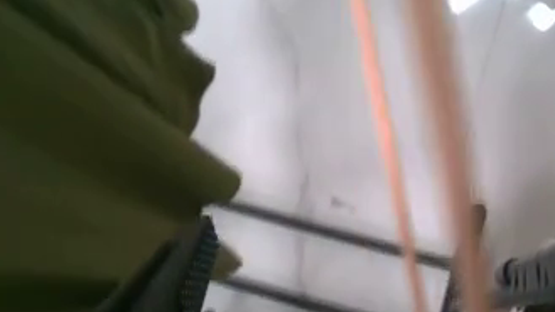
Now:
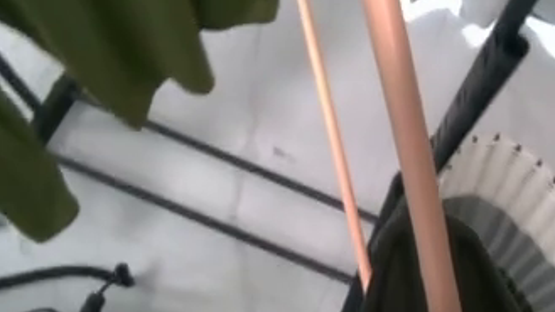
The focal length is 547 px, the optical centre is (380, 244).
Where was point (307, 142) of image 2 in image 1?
[365, 186]
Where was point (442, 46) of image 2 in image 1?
[504, 36]
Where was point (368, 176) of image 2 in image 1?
[437, 214]
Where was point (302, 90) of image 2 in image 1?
[351, 125]
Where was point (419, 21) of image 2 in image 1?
[472, 10]
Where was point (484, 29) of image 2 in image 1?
out of view
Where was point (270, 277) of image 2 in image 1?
out of view
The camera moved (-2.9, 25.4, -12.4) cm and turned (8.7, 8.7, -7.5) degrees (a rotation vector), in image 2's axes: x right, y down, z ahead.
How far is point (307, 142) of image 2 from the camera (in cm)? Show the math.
Match in image 1: (365, 186)
Lens distortion: small
With the camera's turn undone = (365, 186) rotated by (-8.7, -8.7, 7.5) degrees = (284, 262)
Shift in y = 262 − 142 = 120 px
Pixels from centre = 262 − 244 = 18 px
Depth = (focal length × move down − pixels from centre × move ahead) ÷ shift = (547 × 25.4 − 18 × (-12.4)) ÷ 120 = (13893.8 − (-223.2)) ÷ 120 = 14117 ÷ 120 = 117.6 cm
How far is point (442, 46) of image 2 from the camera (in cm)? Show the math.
Match in image 1: (504, 36)
Lens distortion: small
With the camera's turn undone = (504, 36) rotated by (-8.7, -8.7, 7.5) degrees = (435, 142)
Shift in y = 142 − 46 = 96 px
Pixels from centre = 142 − 244 = -102 px
Depth = (focal length × move down − pixels from centre × move ahead) ÷ shift = (547 × 25.4 − (-102) × (-12.4)) ÷ 96 = (13893.8 − 1264.8) ÷ 96 = 12629 ÷ 96 = 131.6 cm
